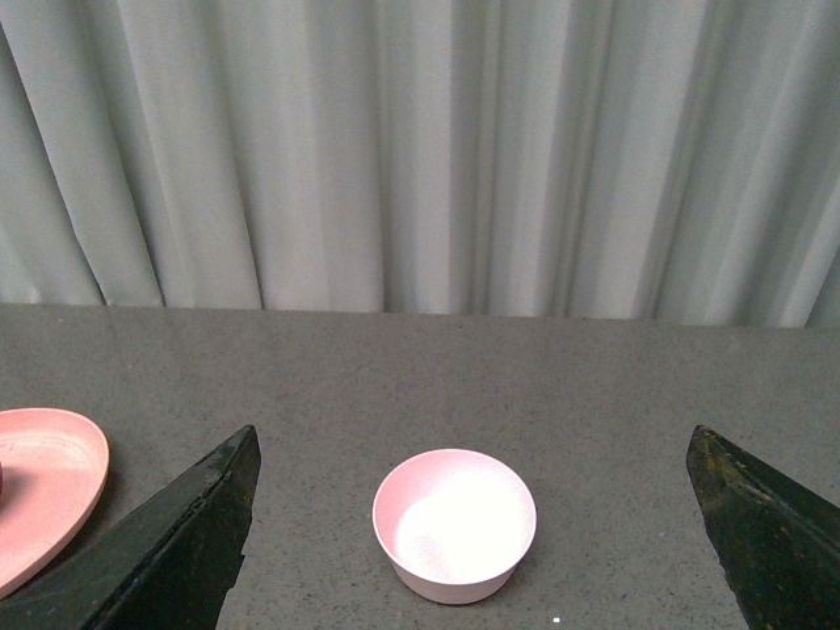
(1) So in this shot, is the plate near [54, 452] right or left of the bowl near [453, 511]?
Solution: Left
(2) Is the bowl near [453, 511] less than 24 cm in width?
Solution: Yes
